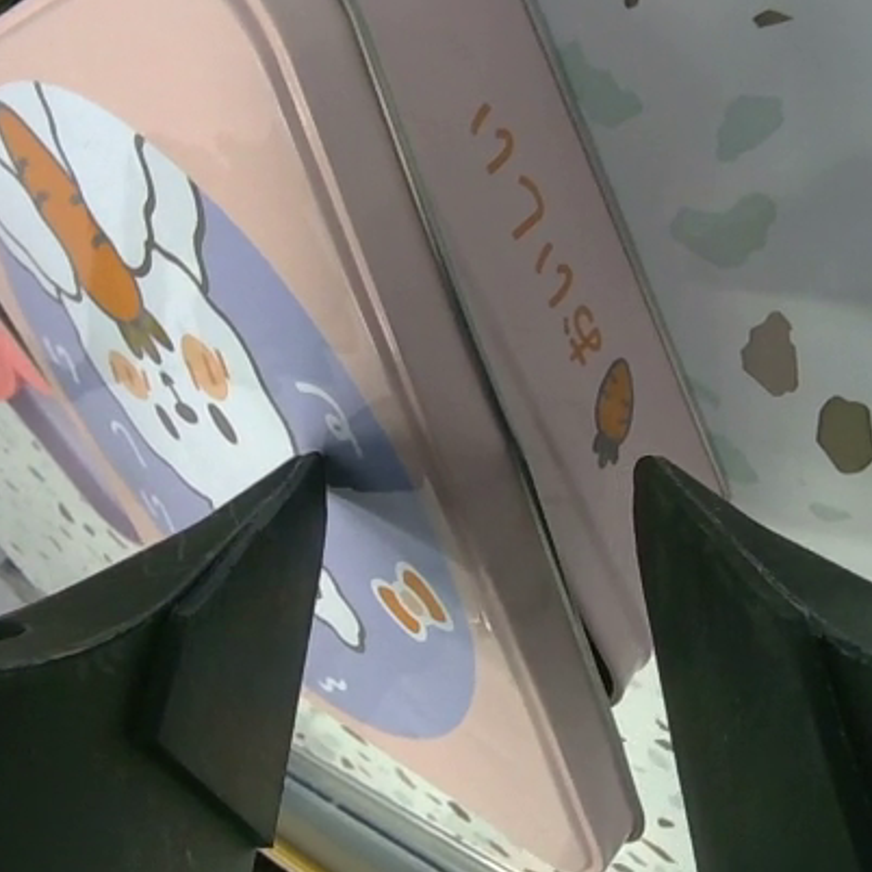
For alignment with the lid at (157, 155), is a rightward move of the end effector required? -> No
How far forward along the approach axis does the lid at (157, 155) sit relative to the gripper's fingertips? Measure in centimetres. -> 3.0 cm
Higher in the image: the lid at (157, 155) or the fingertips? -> The lid at (157, 155)
